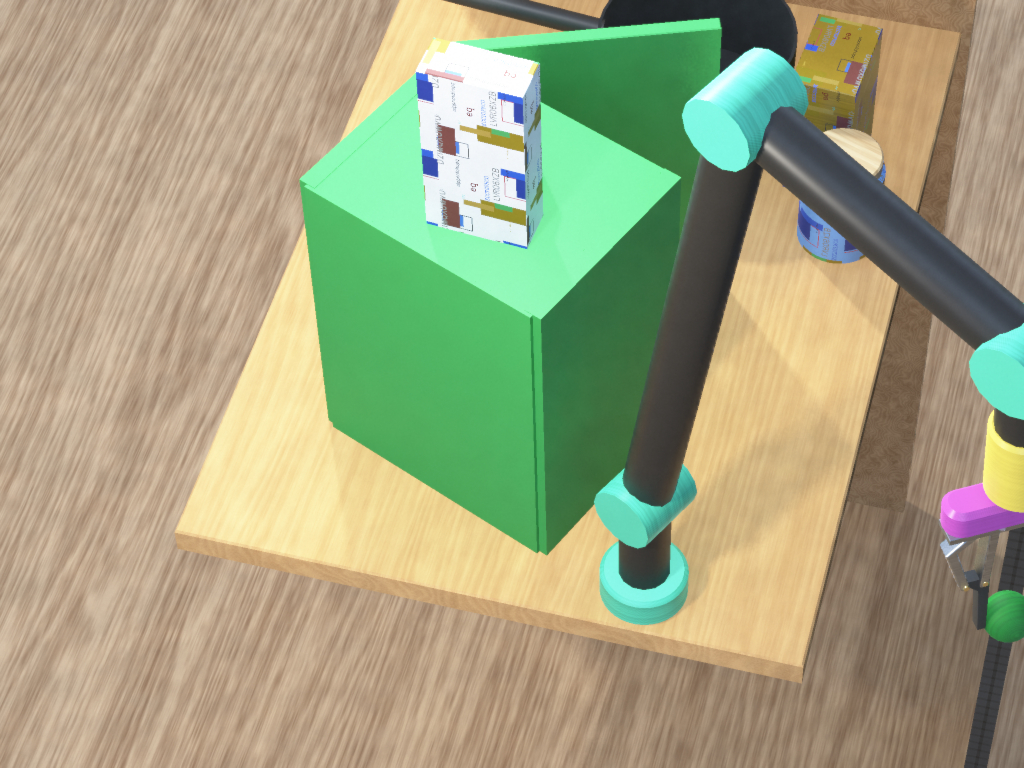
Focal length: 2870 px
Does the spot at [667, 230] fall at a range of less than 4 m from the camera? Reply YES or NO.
YES.

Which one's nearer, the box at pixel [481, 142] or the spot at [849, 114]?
It's the box at pixel [481, 142].

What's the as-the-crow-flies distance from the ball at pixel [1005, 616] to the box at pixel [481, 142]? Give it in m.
The distance is about 0.56 m.

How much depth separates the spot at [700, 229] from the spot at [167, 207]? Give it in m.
My estimate is 1.93 m.

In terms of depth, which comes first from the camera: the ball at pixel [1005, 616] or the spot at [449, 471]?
It looks like the ball at pixel [1005, 616] is nearer.

